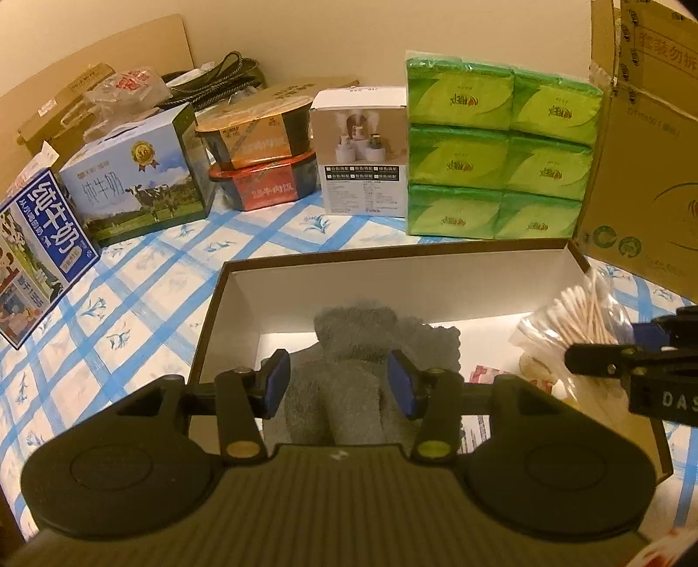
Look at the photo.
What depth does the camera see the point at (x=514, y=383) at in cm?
Roughly 8.6 centimetres from the viewpoint.

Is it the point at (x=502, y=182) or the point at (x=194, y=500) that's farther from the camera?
Probably the point at (x=502, y=182).

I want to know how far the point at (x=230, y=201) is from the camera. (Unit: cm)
I'd say 56.6 centimetres.

